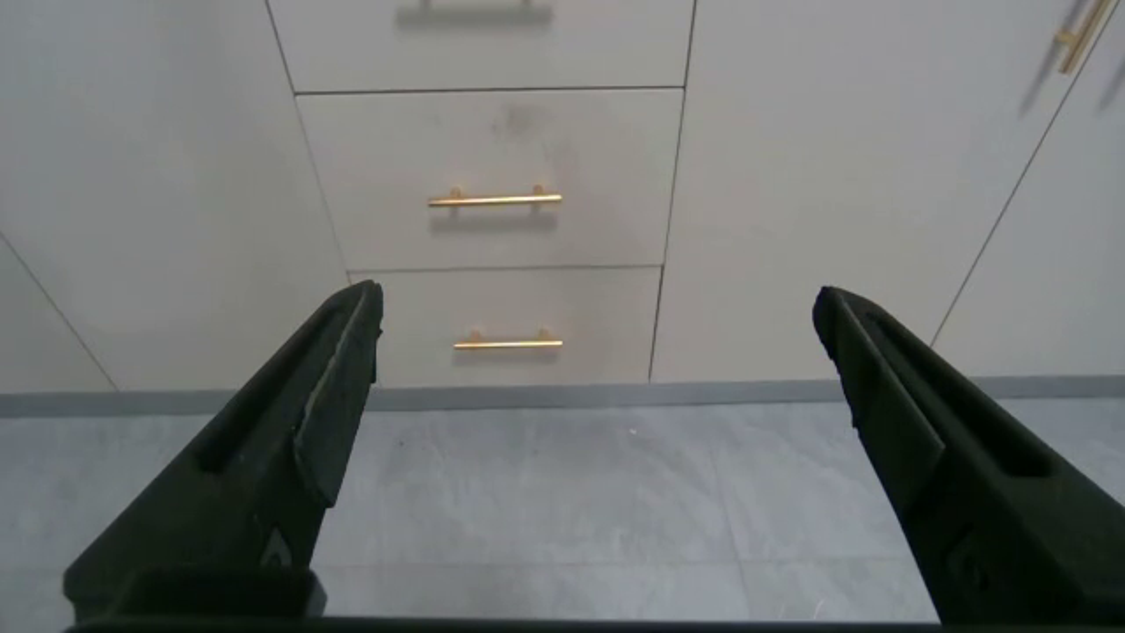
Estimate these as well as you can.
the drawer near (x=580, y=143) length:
16.1 inches
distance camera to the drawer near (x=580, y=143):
25.4 inches
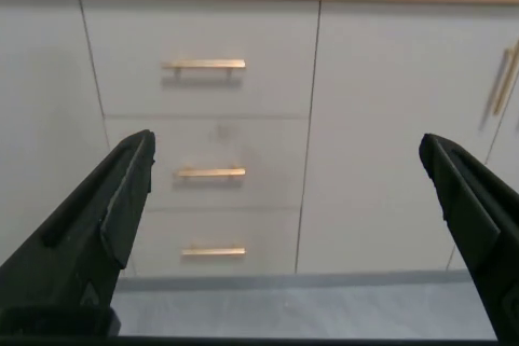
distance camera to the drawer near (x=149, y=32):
24.2 inches
